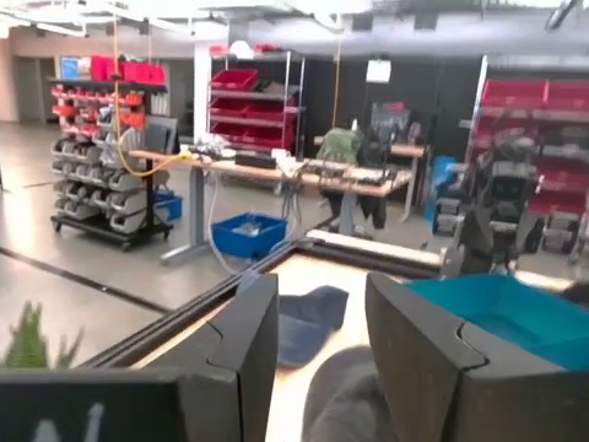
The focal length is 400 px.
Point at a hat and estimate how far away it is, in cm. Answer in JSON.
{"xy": [311, 312], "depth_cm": 56.0}
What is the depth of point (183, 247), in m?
3.23
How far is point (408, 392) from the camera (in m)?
0.08
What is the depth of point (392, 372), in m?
0.09
